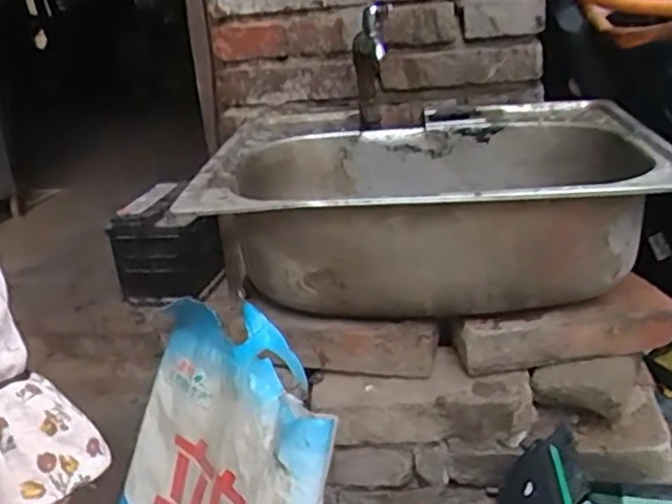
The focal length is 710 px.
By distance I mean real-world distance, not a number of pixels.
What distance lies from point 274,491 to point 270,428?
7.0 cm

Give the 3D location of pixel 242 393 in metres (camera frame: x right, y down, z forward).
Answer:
(-0.086, 0.131, 0.655)

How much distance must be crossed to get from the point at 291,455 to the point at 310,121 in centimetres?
59.2

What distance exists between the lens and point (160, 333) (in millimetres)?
1321

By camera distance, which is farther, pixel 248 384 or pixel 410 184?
pixel 410 184

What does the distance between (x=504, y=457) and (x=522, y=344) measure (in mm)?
125

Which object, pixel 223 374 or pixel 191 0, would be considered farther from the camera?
pixel 191 0

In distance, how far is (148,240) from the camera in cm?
129.1

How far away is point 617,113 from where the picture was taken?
0.943 meters

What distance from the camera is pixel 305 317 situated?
813 mm

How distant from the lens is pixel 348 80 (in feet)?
3.394

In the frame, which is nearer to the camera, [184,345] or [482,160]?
[184,345]

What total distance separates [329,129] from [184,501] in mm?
535

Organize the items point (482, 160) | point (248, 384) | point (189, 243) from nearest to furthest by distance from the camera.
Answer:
point (248, 384) < point (482, 160) < point (189, 243)

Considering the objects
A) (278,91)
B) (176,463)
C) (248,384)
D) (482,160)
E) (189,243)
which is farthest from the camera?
(189,243)

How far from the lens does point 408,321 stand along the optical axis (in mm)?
777

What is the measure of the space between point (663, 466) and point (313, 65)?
0.696m

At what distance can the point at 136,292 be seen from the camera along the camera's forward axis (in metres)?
1.380

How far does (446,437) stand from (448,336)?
0.412 ft

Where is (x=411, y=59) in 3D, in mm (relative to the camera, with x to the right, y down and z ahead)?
(109, -277, 1021)

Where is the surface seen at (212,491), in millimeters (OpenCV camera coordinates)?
(-115, 224, 662)

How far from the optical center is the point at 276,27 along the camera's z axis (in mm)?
1040

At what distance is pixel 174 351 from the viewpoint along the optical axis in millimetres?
782
